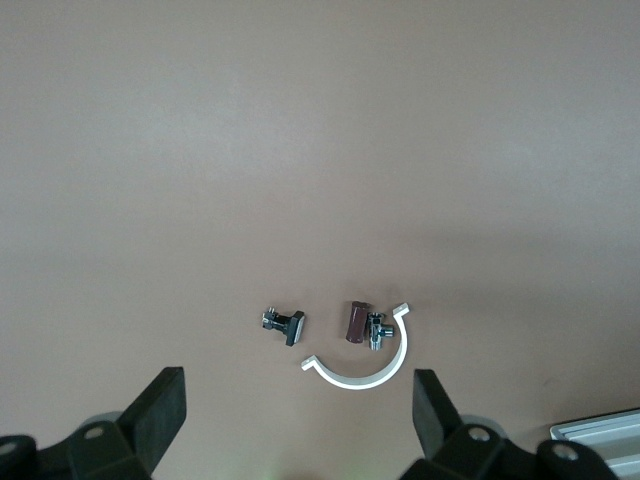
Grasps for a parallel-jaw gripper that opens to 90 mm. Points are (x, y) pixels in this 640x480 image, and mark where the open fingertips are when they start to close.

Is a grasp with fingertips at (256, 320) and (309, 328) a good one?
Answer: Yes

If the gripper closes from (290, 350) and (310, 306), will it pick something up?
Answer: Yes

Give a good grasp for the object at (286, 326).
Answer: [[283, 348], [297, 301]]

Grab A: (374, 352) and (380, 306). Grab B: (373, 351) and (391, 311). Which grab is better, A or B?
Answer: A

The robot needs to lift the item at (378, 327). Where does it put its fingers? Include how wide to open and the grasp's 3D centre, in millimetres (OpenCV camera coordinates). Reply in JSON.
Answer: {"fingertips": [[365, 349], [370, 299]], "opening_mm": 86, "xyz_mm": [72, 131, 629]}

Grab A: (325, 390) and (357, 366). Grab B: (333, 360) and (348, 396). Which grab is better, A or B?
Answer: A

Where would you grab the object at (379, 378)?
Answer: [[382, 348], [407, 371]]

